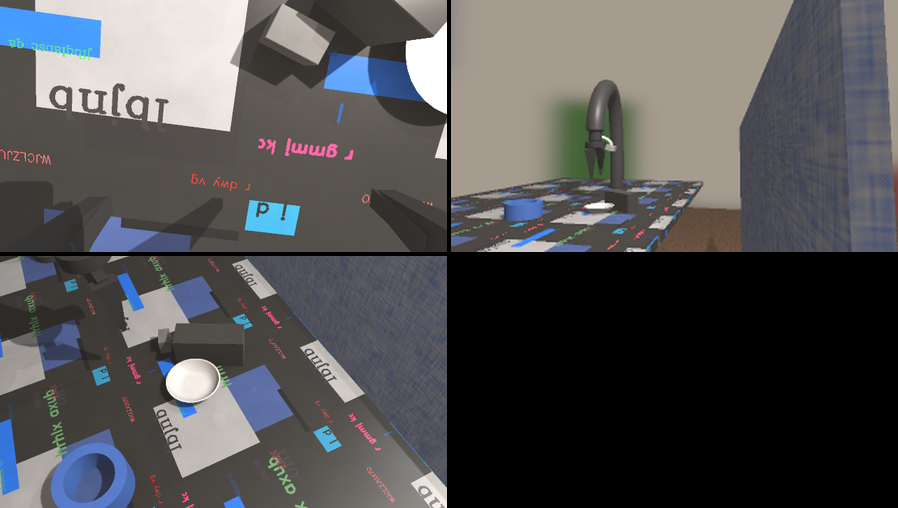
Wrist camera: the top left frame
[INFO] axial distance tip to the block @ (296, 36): 7 centimetres.
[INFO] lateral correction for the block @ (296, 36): Right.
